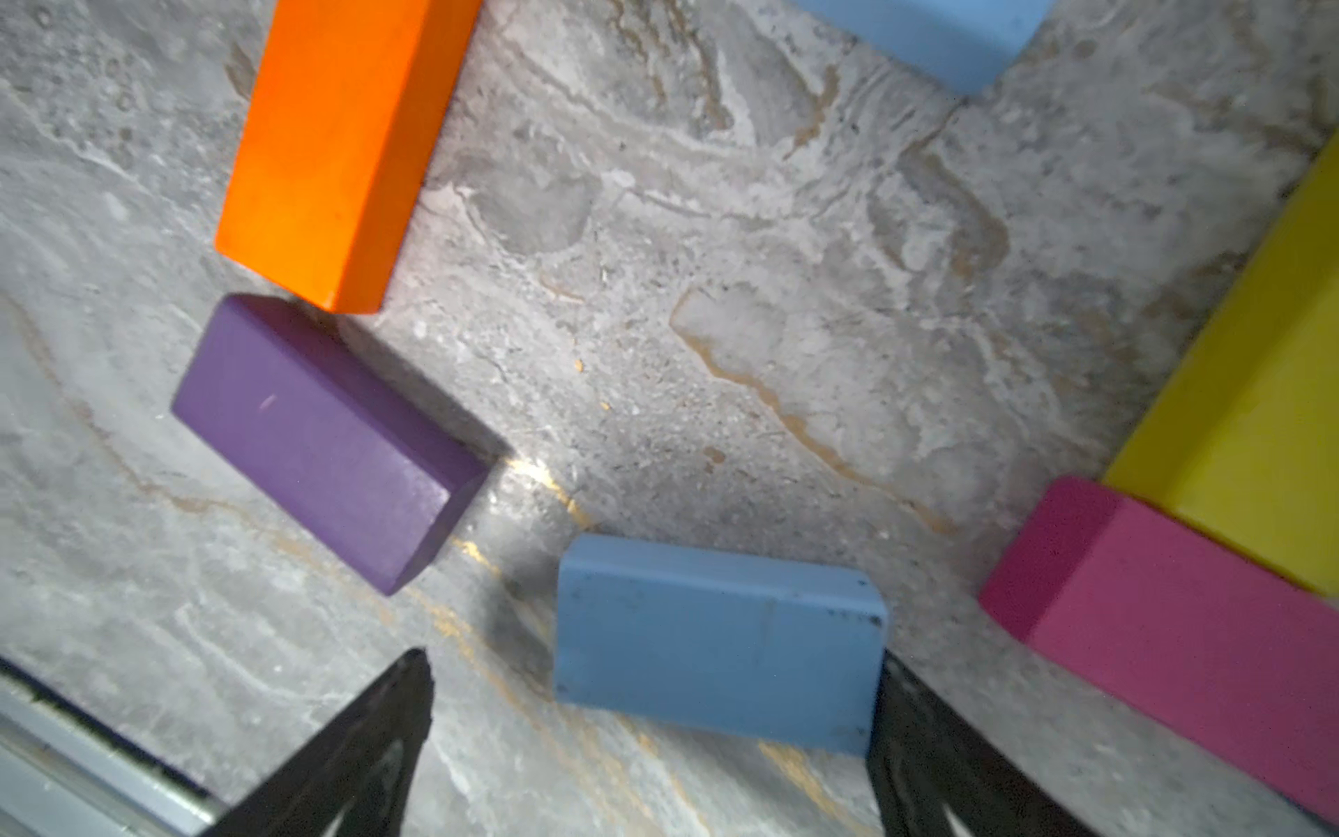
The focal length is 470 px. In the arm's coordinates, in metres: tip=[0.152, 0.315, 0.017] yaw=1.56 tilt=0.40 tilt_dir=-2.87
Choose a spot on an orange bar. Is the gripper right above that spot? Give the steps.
Orange bar: pixel (340, 145)
Going straight down, the gripper lands at: (651, 677)
Gap right in the picture ≈ -0.058 m
Gap up in the picture ≈ 0.097 m
Picture right, in the arm's axes = (cos(yaw), sin(yaw)) = (cos(1.56), sin(1.56)) = (0.011, 1.000)
Picture up, in the arm's axes = (-sin(yaw), cos(yaw)) = (-1.000, 0.011)
Move = gap right × picture right + gap up × picture up = -0.058 × (0.011, 1.000) + 0.097 × (-1.000, 0.011) = (-0.098, -0.057) m
New position = tip + move = (0.152, 0.315) + (-0.098, -0.057) = (0.054, 0.258) m
Distance to move = √((-0.098)² + (-0.057)²) = 0.113 m
Lined up (within 0.02 m)? 0.113 ≥ 0.02, so no
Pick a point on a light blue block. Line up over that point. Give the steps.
Light blue block: pixel (724, 646)
Going straight down, the gripper lands at: (651, 677)
Gap right in the picture ≈ 0.014 m
Gap up in the picture ≈ 0.011 m
Picture right, in the arm's axes = (cos(yaw), sin(yaw)) = (cos(1.56), sin(1.56)) = (0.011, 1.000)
Picture up, in the arm's axes = (-sin(yaw), cos(yaw)) = (-1.000, 0.011)
Move = gap right × picture right + gap up × picture up = 0.014 × (0.011, 1.000) + 0.011 × (-1.000, 0.011) = (-0.011, 0.014) m
New position = tip + move = (0.152, 0.315) + (-0.011, 0.014) = (0.141, 0.329) m
Distance to move = √((-0.011)² + 0.014²) = 0.018 m
Already lined up (within 0.02 m)? 0.018 < 0.02, so yes
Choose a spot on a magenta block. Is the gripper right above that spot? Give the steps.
Magenta block: pixel (1174, 653)
Going straight down, the gripper lands at: (651, 677)
Gap right in the picture ≈ 0.086 m
Gap up in the picture ≈ 0.016 m
Picture right, in the arm's axes = (cos(yaw), sin(yaw)) = (cos(1.56), sin(1.56)) = (0.011, 1.000)
Picture up, in the arm's axes = (-sin(yaw), cos(yaw)) = (-1.000, 0.011)
Move = gap right × picture right + gap up × picture up = 0.086 × (0.011, 1.000) + 0.016 × (-1.000, 0.011) = (-0.015, 0.086) m
New position = tip + move = (0.152, 0.315) + (-0.015, 0.086) = (0.137, 0.401) m
Distance to move = √((-0.015)² + 0.086²) = 0.087 m
Lined up (within 0.02 m)? 0.087 ≥ 0.02, so no
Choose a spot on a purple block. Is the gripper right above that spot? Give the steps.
Purple block: pixel (326, 441)
Going straight down, the gripper lands at: (651, 677)
Gap right in the picture ≈ -0.065 m
Gap up in the picture ≈ 0.044 m
Picture right, in the arm's axes = (cos(yaw), sin(yaw)) = (cos(1.56), sin(1.56)) = (0.011, 1.000)
Picture up, in the arm's axes = (-sin(yaw), cos(yaw)) = (-1.000, 0.011)
Move = gap right × picture right + gap up × picture up = -0.065 × (0.011, 1.000) + 0.044 × (-1.000, 0.011) = (-0.045, -0.065) m
New position = tip + move = (0.152, 0.315) + (-0.045, -0.065) = (0.107, 0.250) m
Distance to move = √((-0.045)² + (-0.065)²) = 0.079 m
Lined up (within 0.02 m)? 0.079 ≥ 0.02, so no
